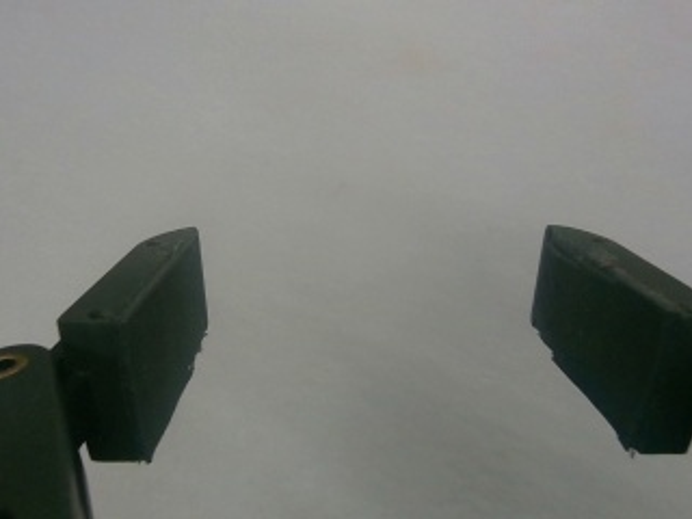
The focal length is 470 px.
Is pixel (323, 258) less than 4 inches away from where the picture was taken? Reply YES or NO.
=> NO
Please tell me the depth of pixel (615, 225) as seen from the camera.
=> 7.3 inches
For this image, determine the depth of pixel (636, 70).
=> 9.4 inches
